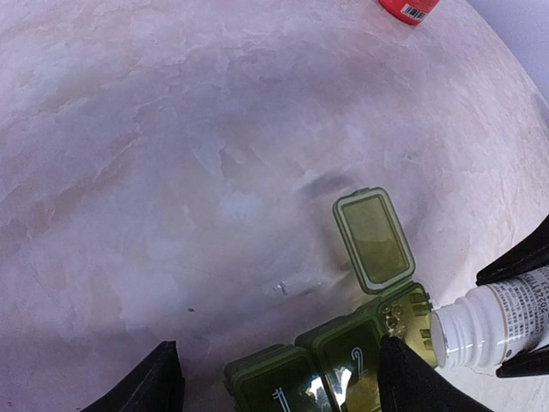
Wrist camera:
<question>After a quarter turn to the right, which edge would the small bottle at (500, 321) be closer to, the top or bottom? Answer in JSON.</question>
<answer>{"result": "bottom"}</answer>
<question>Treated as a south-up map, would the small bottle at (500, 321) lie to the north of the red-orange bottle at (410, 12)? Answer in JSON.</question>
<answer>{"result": "yes"}</answer>
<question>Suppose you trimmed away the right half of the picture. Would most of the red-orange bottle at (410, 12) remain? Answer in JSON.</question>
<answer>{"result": "no"}</answer>
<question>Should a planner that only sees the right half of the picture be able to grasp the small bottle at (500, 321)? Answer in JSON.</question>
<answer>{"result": "yes"}</answer>
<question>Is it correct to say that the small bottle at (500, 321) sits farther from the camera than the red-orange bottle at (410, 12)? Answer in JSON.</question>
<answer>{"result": "no"}</answer>
